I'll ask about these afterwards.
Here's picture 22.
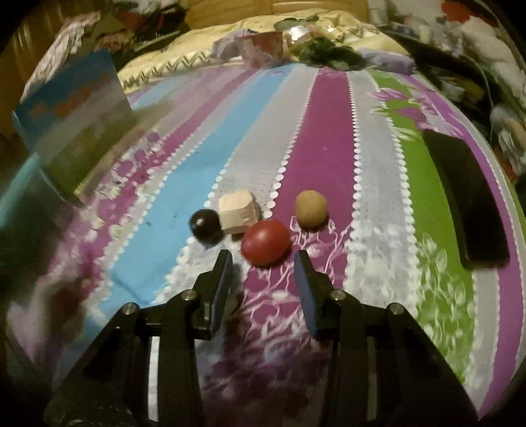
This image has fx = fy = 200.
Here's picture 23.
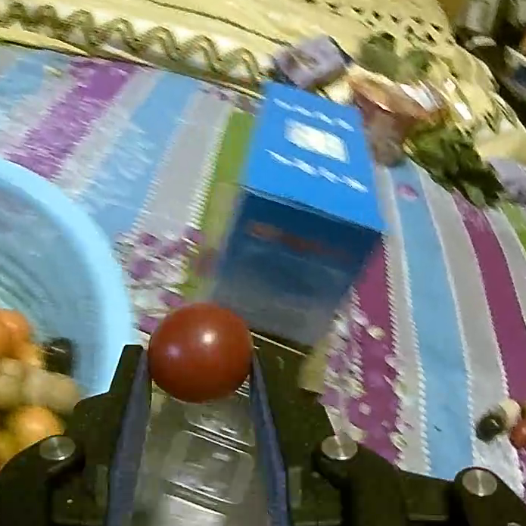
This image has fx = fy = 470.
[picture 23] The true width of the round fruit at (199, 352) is 1 in.
